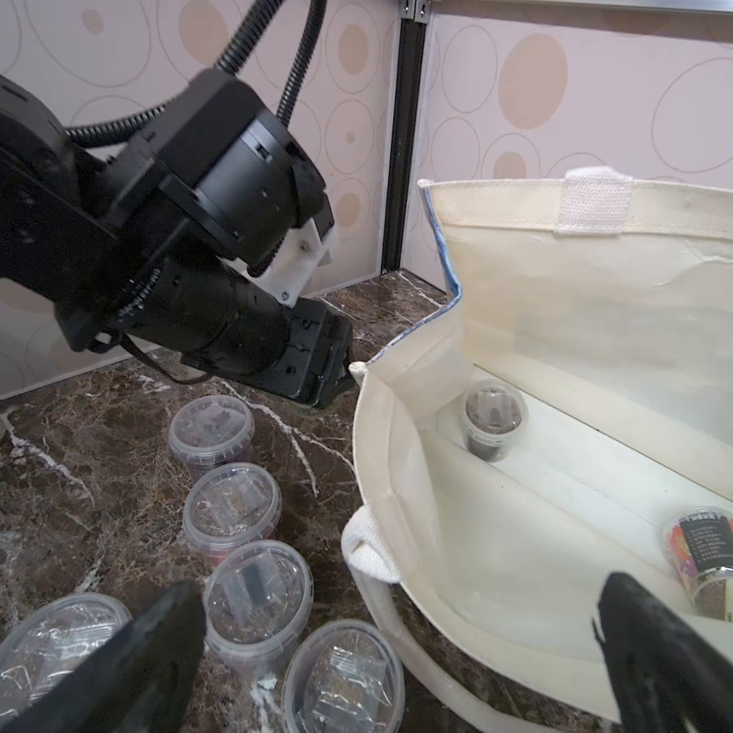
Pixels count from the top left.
Does forward motion of 20 cm put the gripper's fingertips on the near side of the point level with the upright jar at (492, 418)? True or false?
Answer:
True
Given that the tipped jar at (721, 564) won't move, must the upright jar at (492, 418) go left or right to reach it?
Answer:
right
On the screen, to get to the upright jar at (492, 418), which vertical direction does the tipped jar at (721, 564) need to take?
Answer:
up
